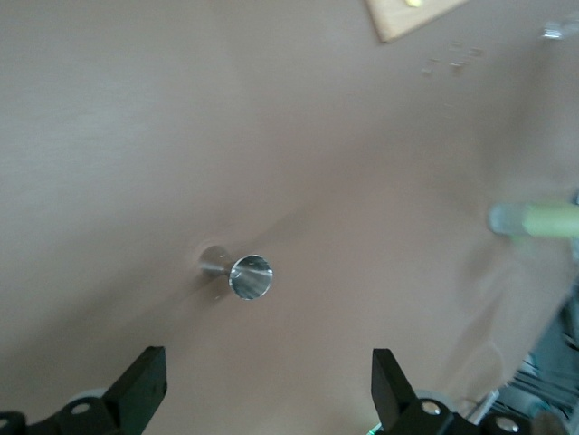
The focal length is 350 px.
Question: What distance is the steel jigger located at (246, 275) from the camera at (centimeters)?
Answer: 37 cm

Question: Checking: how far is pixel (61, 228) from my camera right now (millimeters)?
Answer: 368 mm

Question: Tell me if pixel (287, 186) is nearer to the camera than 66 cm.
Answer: yes

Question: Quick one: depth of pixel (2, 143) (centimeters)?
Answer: 34 cm

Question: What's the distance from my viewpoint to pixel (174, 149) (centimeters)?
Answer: 42 cm

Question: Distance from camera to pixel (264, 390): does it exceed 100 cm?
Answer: no

